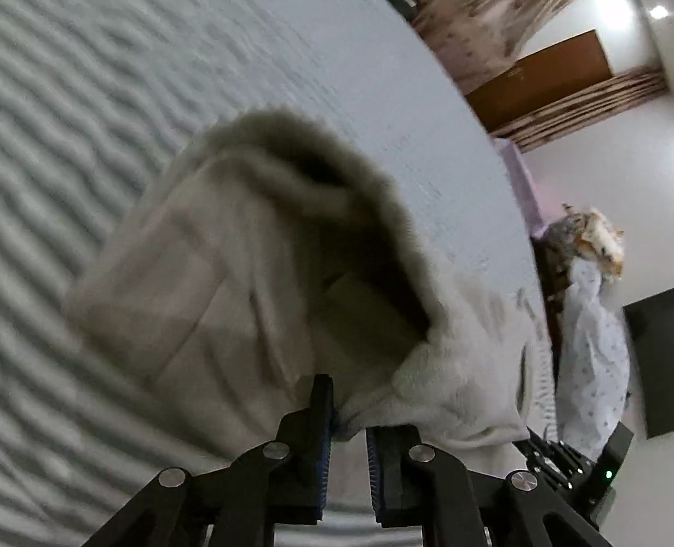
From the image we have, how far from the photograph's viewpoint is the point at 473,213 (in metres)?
0.60

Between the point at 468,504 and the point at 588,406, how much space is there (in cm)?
196.1

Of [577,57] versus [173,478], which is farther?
[577,57]

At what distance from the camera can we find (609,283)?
6.355 feet

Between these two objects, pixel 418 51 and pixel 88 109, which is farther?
pixel 418 51

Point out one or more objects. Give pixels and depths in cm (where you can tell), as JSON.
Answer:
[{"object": "green light", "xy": [609, 472], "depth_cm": 22.7}, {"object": "striped bed sheet", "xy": [44, 92]}, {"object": "pants", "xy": [235, 268], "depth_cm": 14.7}]

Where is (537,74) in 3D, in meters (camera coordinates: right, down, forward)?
(2.191, -2.267, 2.782)

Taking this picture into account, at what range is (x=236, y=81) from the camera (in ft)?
0.73

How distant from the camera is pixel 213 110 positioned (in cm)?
19.8

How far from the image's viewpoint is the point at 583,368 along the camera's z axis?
4.792 ft

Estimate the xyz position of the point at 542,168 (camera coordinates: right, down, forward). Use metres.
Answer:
(2.290, -1.233, 3.172)

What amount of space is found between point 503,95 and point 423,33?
117.7 cm

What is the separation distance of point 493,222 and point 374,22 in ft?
1.85

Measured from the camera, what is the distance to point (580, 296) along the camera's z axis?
66.59 inches

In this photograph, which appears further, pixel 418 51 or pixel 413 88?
pixel 418 51

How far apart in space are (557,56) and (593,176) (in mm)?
1400

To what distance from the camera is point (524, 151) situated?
3445mm

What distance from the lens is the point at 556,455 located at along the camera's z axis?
1.082ft
